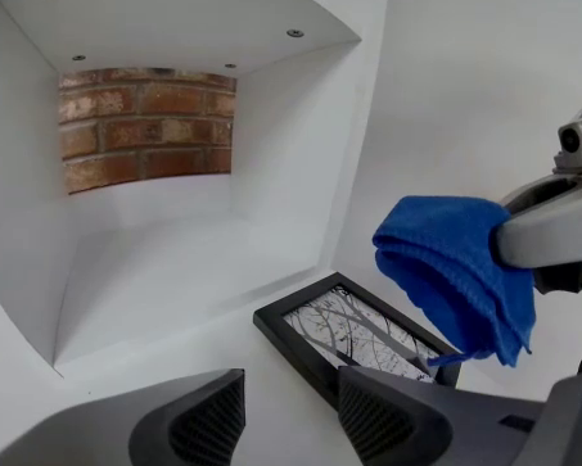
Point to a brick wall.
(143, 127)
